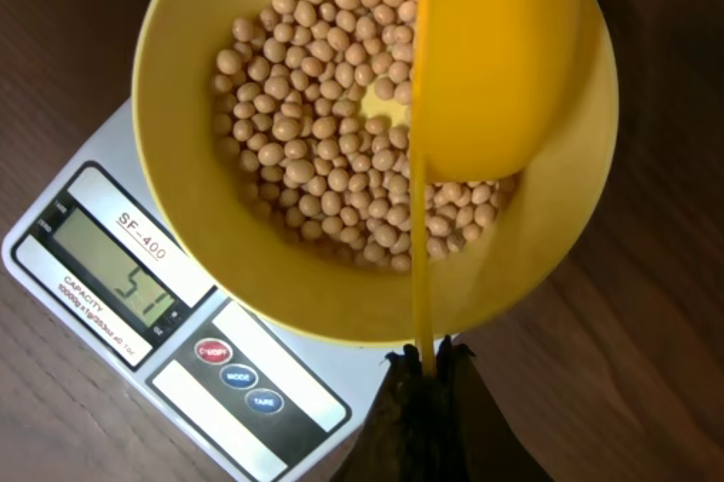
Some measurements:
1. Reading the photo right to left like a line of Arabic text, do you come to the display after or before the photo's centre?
after
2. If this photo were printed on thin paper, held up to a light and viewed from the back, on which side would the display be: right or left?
right
